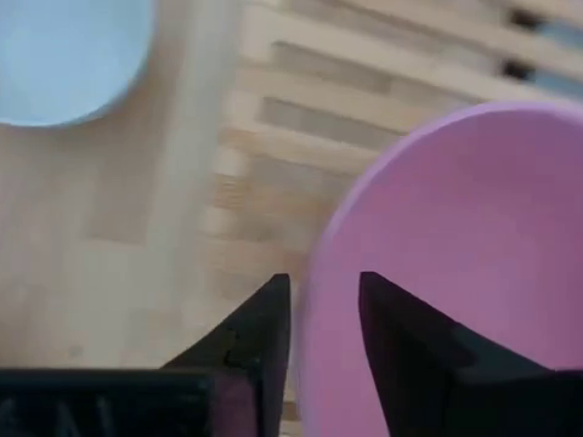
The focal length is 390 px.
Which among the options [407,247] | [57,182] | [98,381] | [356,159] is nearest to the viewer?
[98,381]

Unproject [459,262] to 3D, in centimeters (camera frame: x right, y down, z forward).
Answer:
(6.8, 1.8, 15.9)

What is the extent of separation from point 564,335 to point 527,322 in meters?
0.013

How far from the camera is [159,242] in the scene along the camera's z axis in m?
0.328

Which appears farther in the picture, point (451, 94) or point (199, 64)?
point (199, 64)

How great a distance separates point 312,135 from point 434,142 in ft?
0.226

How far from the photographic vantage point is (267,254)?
0.178 metres

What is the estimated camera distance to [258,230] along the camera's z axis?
0.177 meters

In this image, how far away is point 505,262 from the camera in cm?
16.0

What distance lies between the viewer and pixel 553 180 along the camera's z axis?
142 millimetres

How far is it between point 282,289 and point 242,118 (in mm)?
107

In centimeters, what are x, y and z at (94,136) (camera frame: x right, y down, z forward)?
(-16.2, -6.7, 31.9)

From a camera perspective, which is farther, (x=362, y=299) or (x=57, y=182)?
(x=57, y=182)

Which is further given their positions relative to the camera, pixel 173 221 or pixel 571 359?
pixel 173 221

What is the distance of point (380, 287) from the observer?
9.3 cm

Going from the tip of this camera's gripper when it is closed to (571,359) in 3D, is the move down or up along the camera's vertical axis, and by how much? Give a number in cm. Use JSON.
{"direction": "down", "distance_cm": 3.7}

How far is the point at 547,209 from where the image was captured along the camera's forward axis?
150mm

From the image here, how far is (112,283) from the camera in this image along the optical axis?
0.321 meters

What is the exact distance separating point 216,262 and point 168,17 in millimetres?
257

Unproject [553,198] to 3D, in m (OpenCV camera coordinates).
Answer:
(0.097, -0.007, 0.146)

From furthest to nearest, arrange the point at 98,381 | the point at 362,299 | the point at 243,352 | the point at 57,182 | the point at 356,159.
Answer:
the point at 57,182, the point at 356,159, the point at 362,299, the point at 243,352, the point at 98,381

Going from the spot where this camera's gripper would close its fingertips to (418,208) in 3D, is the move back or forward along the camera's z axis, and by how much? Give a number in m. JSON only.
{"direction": "forward", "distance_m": 0.035}

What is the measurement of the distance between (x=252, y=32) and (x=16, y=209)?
0.251m

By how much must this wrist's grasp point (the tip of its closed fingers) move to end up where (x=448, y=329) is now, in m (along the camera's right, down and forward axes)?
(0.019, 0.001, -0.039)

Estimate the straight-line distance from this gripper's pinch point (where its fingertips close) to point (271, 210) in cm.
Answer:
7.5

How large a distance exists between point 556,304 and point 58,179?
0.340 meters

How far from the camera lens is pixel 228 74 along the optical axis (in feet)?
1.119
